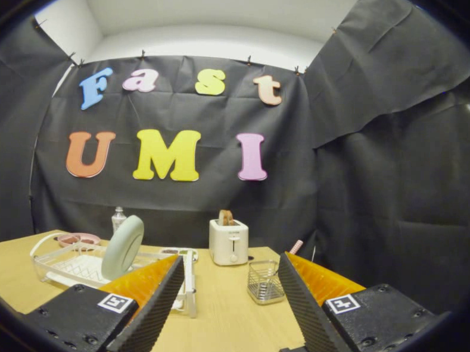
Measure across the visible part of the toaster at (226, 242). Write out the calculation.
Actual span ≈ 13.8 cm
Opposite edges: (209, 242), (248, 242)
Span in pixels = 248 - 209 = 39 px
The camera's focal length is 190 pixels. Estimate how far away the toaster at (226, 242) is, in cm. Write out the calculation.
Distance = focal length · actual span / span in pixels = 190 · 13.8 / 39 = 67.2 cm
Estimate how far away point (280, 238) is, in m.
1.05
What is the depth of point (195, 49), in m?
1.14
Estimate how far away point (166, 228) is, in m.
0.90
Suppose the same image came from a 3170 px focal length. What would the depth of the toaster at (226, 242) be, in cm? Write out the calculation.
Distance = focal length · actual span / span in pixels = 3170 · 13.8 / 39 = 1121.7 cm
